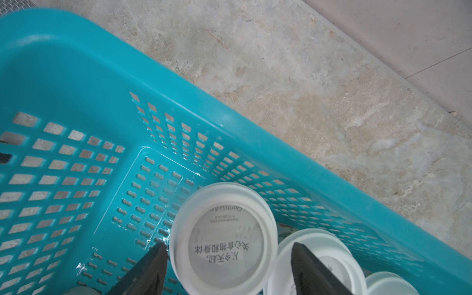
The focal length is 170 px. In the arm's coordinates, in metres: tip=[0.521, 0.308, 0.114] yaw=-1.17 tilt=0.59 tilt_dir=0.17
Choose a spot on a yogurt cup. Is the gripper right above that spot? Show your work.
Yogurt cup: pixel (227, 255)
Spot straight below the gripper: (228, 242)
Gap right in the image ≈ -0.001 m
Gap up in the image ≈ -0.007 m
Image right, in the arm's axes = (cos(yaw), sin(yaw)) = (cos(-1.17), sin(-1.17)) = (0.390, -0.921)
Image up, in the arm's axes = (-sin(yaw), cos(yaw)) = (0.921, 0.390)
Move = gap right × image right + gap up × image up = -0.001 × (0.390, -0.921) + (-0.007) × (0.921, 0.390) = (-0.007, -0.002) m
Target = tip + move = (0.521, 0.308) + (-0.007, -0.002) = (0.514, 0.306) m
Distance to move = √((-0.007)² + (-0.002)²) = 0.007 m
Lined up (within 0.02 m)? 0.007 < 0.02, so yes
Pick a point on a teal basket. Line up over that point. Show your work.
Teal basket: pixel (117, 138)
Spot straight below the gripper: (228, 242)
Gap right in the image ≈ -0.097 m
Gap up in the image ≈ 0.069 m
Image right, in the arm's axes = (cos(yaw), sin(yaw)) = (cos(-1.17), sin(-1.17)) = (0.390, -0.921)
Image up, in the arm's axes = (-sin(yaw), cos(yaw)) = (0.921, 0.390)
Move = gap right × image right + gap up × image up = -0.097 × (0.390, -0.921) + 0.069 × (0.921, 0.390) = (0.026, 0.116) m
Target = tip + move = (0.521, 0.308) + (0.026, 0.116) = (0.547, 0.424) m
Distance to move = √(0.026² + 0.116²) = 0.119 m
Lined up to begin with (within 0.02 m)? 0.119 ≥ 0.02, so no
